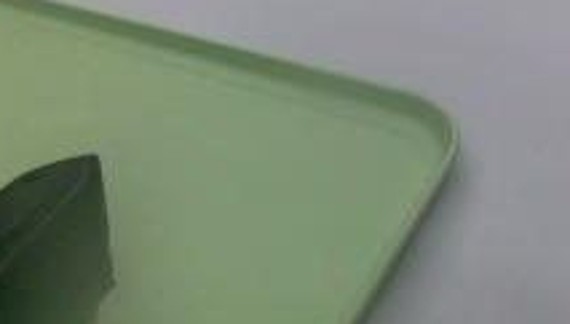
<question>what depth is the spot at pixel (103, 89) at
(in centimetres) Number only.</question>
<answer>31</answer>
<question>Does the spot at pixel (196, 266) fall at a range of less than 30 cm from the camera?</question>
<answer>yes</answer>
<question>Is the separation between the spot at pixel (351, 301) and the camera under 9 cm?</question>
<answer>no</answer>
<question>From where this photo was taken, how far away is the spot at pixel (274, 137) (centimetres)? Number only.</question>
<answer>26</answer>
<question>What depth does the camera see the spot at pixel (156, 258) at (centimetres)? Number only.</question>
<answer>22</answer>
